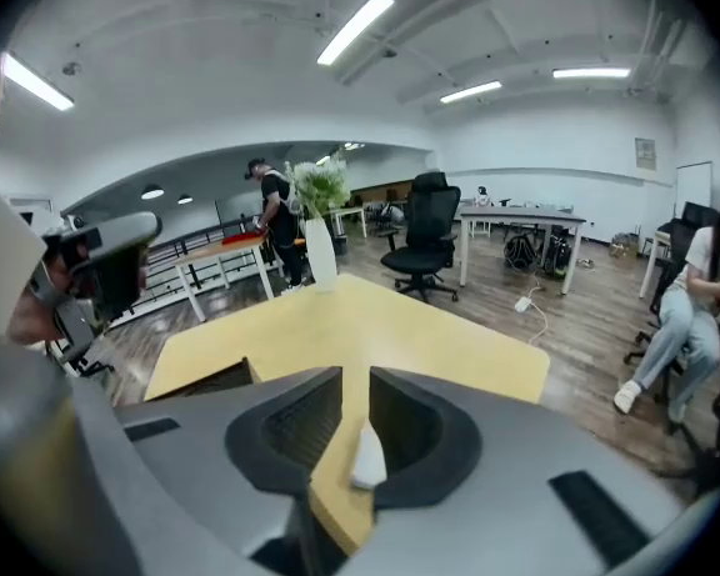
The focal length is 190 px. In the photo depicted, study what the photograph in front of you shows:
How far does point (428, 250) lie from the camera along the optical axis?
164.7 cm

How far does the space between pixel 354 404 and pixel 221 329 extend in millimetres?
404

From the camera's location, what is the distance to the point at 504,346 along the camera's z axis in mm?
271

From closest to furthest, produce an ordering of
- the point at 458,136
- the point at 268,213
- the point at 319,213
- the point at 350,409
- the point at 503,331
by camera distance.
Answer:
1. the point at 350,409
2. the point at 319,213
3. the point at 503,331
4. the point at 268,213
5. the point at 458,136

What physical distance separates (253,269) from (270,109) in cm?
278.8

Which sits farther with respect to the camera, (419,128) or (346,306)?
(419,128)

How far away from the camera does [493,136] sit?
302.6cm

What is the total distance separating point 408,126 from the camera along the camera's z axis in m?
3.651

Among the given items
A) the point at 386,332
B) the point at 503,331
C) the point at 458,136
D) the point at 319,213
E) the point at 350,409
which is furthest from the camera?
the point at 458,136

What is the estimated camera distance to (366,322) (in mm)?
399

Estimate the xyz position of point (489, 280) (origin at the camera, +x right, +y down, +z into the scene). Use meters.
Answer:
(1.428, -0.067, 1.861)

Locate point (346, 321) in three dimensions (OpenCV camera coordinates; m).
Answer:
(-0.029, 0.075, 0.413)

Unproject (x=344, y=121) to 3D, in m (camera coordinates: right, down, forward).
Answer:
(-0.287, -3.187, 2.867)

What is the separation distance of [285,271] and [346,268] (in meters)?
1.055

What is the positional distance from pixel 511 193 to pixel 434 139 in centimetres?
253.9

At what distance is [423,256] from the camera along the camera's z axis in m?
1.497

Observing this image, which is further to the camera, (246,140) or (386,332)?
(246,140)

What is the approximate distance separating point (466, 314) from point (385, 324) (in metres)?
1.370

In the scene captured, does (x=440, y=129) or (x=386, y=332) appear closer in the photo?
(x=386, y=332)

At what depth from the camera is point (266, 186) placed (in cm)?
160.8

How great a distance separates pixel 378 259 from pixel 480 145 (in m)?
3.905

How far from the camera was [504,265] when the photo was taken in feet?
6.933

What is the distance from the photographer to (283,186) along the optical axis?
1712 millimetres
